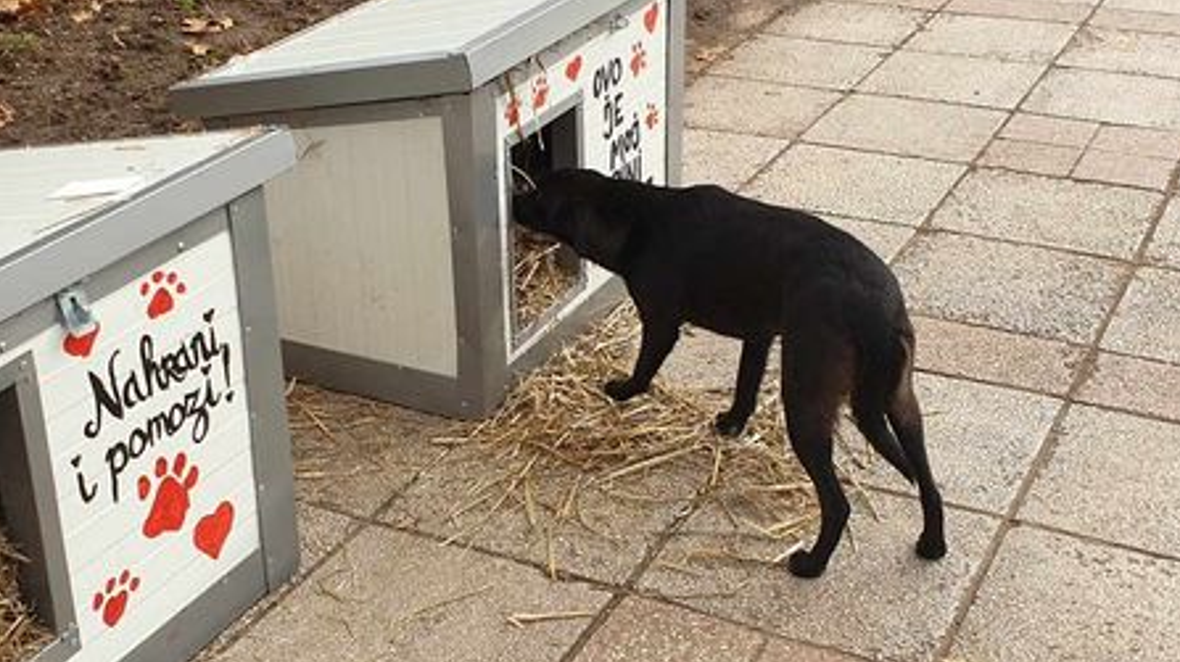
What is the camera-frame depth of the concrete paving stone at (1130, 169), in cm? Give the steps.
Edge pixels: (1077, 165), (1169, 174)
Physical size across the line of sight ~ 35.1 cm
Size in pixels = sqrt((1169 - 1077)**2 + (174 - 165)**2) = 92 px
Focal length ~ 1680 px
Distance = focal length * physical size / size in pixels = 1680 * 35.1 / 92 = 641.0 cm
